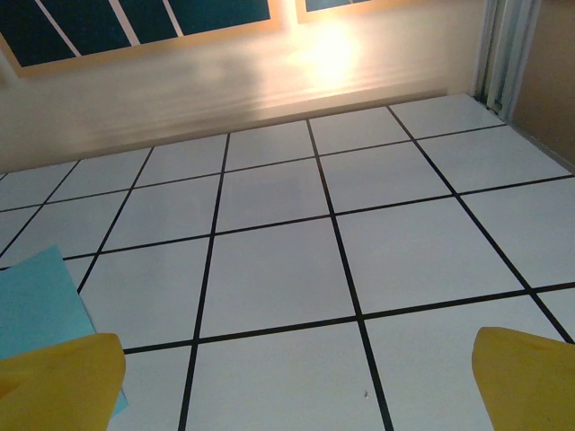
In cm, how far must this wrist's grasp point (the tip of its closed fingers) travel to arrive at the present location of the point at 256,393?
10.9

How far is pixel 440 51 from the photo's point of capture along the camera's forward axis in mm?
440

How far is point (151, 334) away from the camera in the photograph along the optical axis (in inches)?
8.84

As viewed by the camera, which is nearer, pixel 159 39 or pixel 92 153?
pixel 159 39

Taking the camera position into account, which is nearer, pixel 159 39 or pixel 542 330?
pixel 542 330

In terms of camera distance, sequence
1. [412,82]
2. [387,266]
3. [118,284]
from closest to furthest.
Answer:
[387,266] < [118,284] < [412,82]

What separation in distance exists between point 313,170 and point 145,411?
0.244 metres

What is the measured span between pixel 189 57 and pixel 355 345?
15.18 inches

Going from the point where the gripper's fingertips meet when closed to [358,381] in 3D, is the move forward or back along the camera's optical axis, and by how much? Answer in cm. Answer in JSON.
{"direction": "forward", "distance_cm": 8.8}

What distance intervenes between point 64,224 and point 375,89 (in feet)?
1.291

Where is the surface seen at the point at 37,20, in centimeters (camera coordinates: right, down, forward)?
(-28.3, -22.6, 39.9)

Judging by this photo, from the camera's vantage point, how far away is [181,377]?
0.650 ft

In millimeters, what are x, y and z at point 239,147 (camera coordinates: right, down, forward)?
(-56, -84, 414)

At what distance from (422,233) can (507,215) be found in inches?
2.54

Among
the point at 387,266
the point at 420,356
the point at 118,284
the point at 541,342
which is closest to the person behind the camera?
the point at 541,342

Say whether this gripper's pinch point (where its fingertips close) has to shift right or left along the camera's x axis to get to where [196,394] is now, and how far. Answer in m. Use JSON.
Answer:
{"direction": "left", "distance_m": 0.051}

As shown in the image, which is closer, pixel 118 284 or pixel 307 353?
pixel 307 353

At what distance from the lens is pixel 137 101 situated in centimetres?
45.2

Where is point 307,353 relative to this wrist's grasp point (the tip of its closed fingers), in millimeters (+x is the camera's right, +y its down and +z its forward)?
(9, 41, 105)

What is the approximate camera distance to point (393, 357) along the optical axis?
188 mm

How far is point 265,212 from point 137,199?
0.142 meters

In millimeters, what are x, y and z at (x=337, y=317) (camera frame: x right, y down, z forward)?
(30, 59, 213)

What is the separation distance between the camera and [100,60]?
0.424 meters

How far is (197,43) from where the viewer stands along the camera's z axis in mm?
420

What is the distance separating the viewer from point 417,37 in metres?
0.429

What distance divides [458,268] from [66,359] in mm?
219

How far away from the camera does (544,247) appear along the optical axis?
0.754ft
